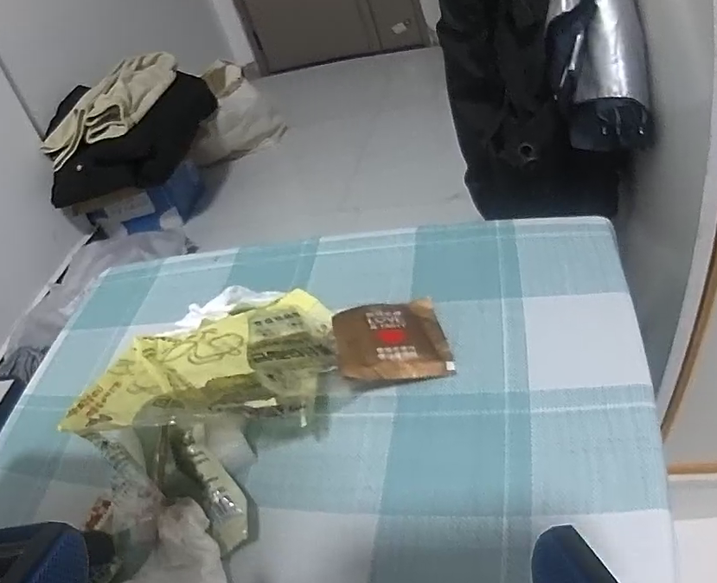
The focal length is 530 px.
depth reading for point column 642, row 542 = 19cm
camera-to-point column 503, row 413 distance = 26cm
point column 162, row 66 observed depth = 134cm
